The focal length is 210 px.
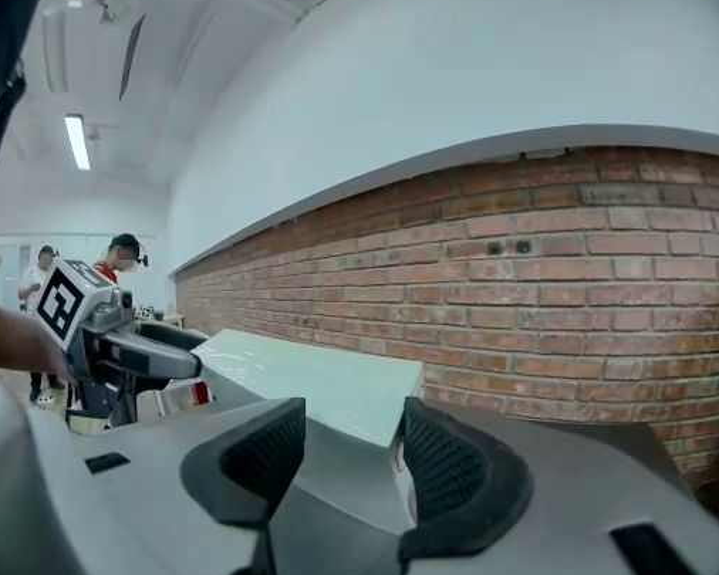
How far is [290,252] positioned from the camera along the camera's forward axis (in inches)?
38.81

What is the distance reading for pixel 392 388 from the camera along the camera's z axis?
10.5 centimetres

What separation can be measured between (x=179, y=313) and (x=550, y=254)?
4.301m

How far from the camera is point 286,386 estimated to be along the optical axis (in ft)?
0.370

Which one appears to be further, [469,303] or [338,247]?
[338,247]

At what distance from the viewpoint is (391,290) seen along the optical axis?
67.8 cm

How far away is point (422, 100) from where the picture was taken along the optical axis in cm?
44.4

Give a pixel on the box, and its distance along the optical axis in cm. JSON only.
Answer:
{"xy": [317, 379], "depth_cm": 11.3}

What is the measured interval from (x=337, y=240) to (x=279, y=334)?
595 mm

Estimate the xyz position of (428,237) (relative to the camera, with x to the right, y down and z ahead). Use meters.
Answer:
(0.201, -0.146, 0.602)

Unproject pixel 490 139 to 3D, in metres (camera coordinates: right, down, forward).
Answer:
(0.292, -0.328, 0.379)

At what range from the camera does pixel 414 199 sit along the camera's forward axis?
62.2 cm

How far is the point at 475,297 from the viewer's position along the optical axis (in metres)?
0.530

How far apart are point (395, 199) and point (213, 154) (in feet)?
5.731

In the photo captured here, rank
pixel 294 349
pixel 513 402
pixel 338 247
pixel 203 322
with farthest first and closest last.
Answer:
1. pixel 203 322
2. pixel 338 247
3. pixel 513 402
4. pixel 294 349

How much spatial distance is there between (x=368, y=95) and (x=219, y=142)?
60.15 inches

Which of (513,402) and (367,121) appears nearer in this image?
(513,402)

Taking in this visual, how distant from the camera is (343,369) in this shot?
0.378 feet
